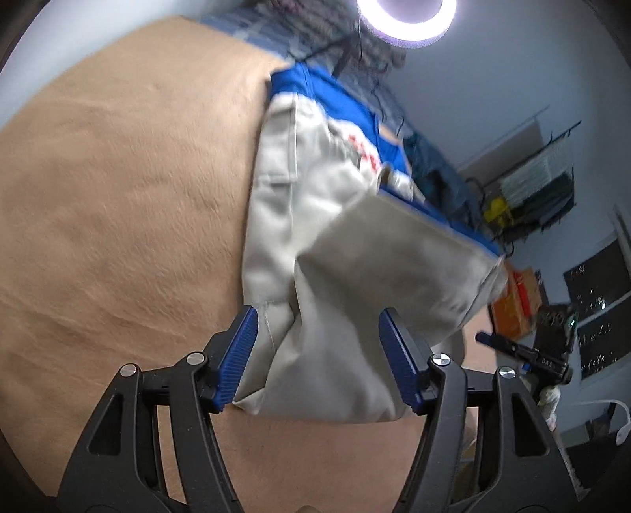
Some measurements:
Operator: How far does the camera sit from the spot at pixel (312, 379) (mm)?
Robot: around 128 millimeters
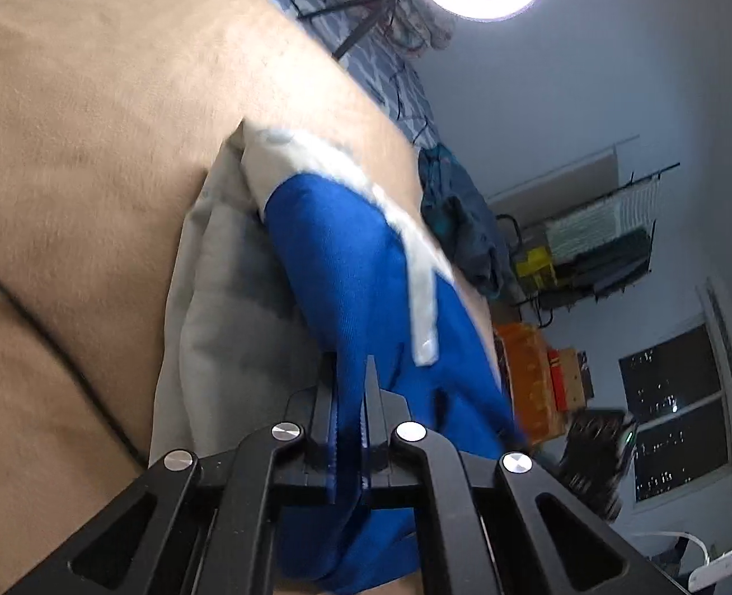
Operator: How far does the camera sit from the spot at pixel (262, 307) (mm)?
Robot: around 151 millimeters
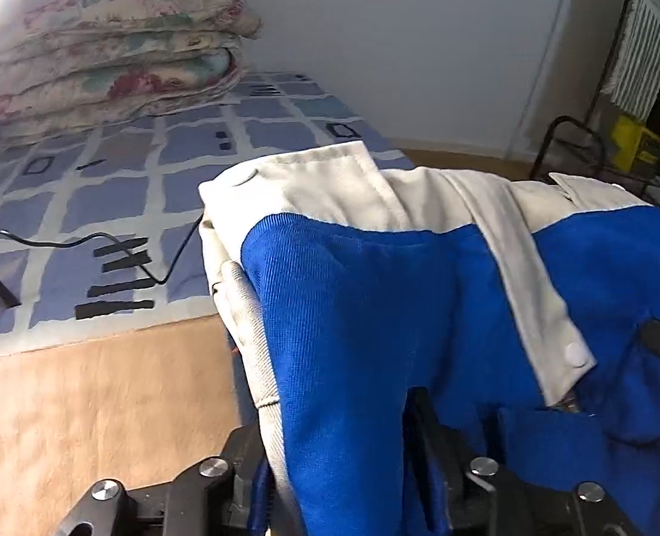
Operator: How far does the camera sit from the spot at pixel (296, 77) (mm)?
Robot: around 1112 millimeters
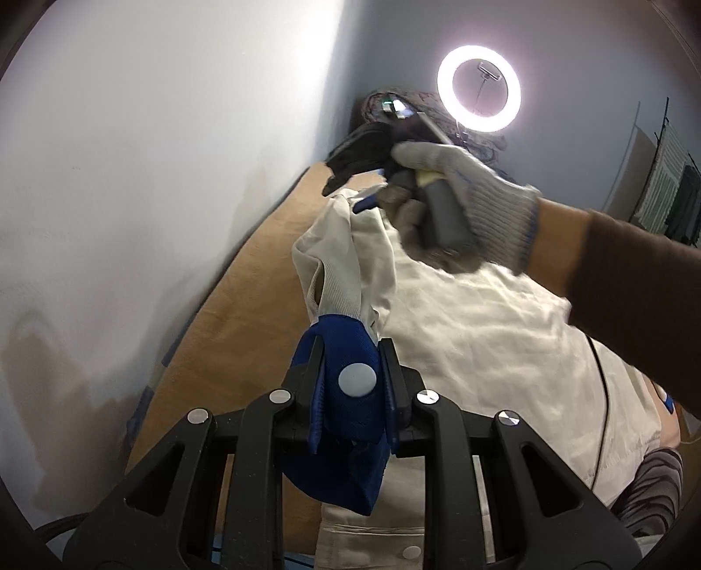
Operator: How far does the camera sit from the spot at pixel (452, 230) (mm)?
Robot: around 177 millimeters
